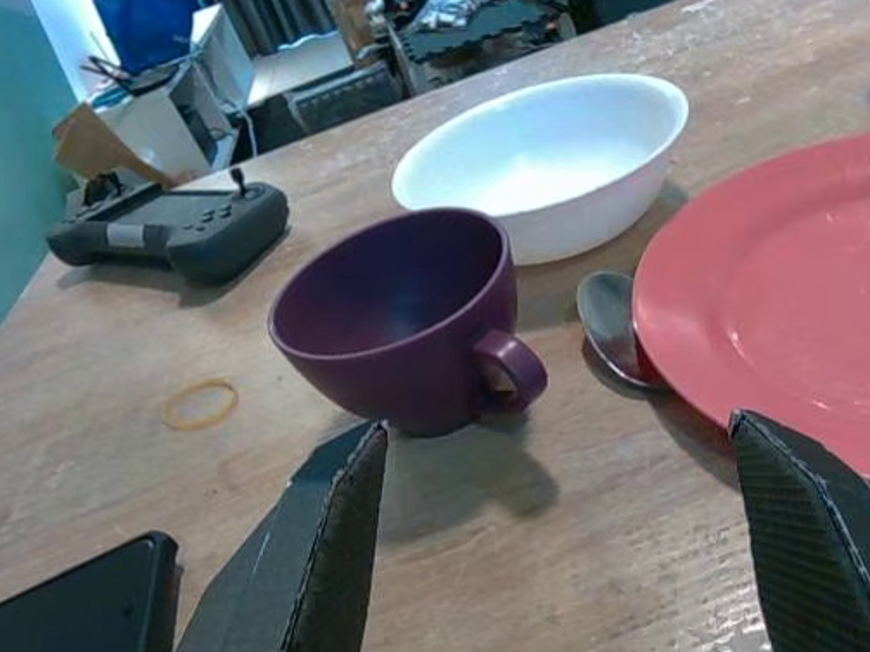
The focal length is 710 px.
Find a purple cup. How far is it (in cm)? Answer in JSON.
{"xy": [396, 319], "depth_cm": 31.4}
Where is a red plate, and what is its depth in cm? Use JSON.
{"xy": [777, 289], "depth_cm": 28.3}
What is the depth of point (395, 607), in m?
0.229
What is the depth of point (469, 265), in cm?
29.4
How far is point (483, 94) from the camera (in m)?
0.634
